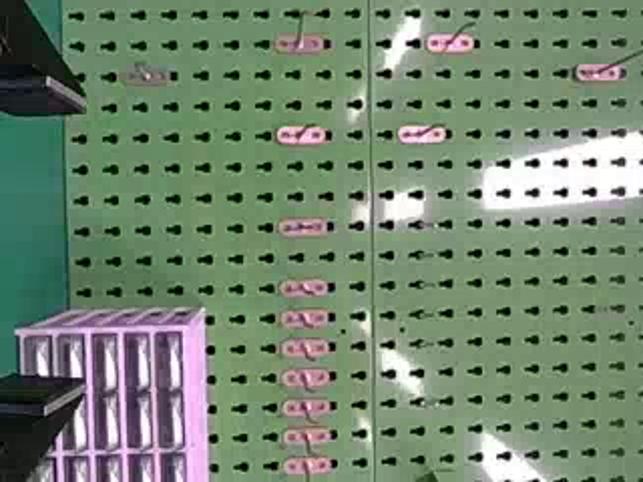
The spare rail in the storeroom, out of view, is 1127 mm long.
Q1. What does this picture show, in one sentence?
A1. It shows a gripper's view of a green pegboard with pink-backed hooks on it and a pinkish-purple compartment rack at the lower left.

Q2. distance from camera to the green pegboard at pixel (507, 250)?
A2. 78.4 centimetres.

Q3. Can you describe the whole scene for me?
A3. A green pegboard with rows of dark keyhole-shaped slots fills most of the view, with pink-backed hooks mounted on it, several in a vertical column. A pinkish-purple rack with compartments sits at the lower left, and black gripper fingers show at the left edge. Bright glare patches reflect off the board.

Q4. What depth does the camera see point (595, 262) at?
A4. 77.7 centimetres.

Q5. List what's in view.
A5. A green pegboard, pink-backed hooks, a pinkish-purple compartment rack and black gripper fingers.

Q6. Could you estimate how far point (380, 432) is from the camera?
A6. 73.5 centimetres.

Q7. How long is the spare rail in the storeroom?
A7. The spare rail is 1127 mm long.

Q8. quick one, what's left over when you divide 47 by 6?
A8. A remainder of 5

